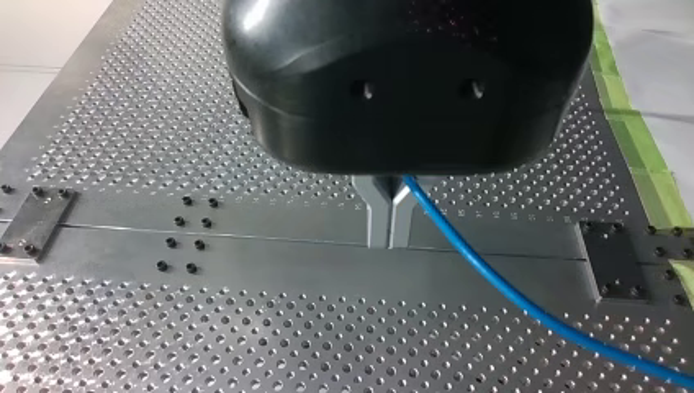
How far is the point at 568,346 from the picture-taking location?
46.9cm

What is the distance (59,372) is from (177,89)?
416mm

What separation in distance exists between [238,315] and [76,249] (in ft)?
0.646

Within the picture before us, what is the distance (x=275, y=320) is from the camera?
48.0 cm

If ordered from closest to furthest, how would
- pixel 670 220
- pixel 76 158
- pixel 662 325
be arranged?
pixel 662 325 < pixel 670 220 < pixel 76 158

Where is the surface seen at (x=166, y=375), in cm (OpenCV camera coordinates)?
(-16.6, 14.6, 44.5)

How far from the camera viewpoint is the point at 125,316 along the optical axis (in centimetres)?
47.9

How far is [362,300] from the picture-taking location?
1.636ft

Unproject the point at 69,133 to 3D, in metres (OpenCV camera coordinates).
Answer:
(-0.366, -0.102, 0.646)

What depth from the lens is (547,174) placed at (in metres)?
0.616

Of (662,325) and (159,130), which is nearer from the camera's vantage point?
(662,325)

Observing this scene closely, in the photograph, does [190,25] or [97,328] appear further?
[190,25]

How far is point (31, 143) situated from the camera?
2.072 ft

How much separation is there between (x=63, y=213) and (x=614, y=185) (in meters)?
0.643

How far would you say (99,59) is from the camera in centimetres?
75.1

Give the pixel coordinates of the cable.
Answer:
(506, 295)

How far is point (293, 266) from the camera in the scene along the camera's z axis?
1.707 feet

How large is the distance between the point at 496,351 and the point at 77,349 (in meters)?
0.386
